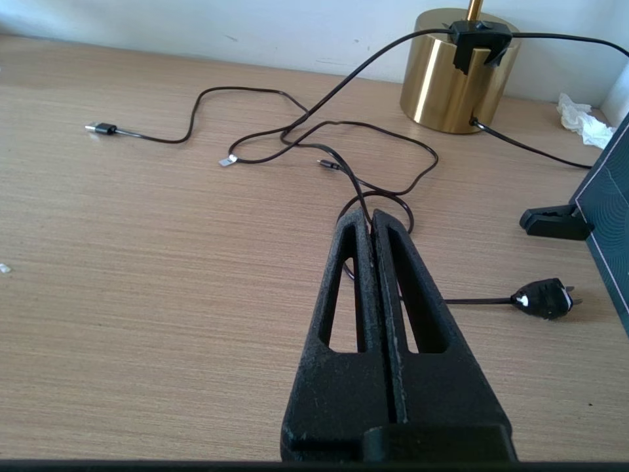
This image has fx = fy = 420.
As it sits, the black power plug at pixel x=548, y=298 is 18 mm tall.
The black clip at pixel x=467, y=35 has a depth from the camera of 408 mm.
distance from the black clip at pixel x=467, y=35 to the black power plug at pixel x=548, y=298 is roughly 260 mm
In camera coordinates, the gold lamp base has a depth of 467 mm.
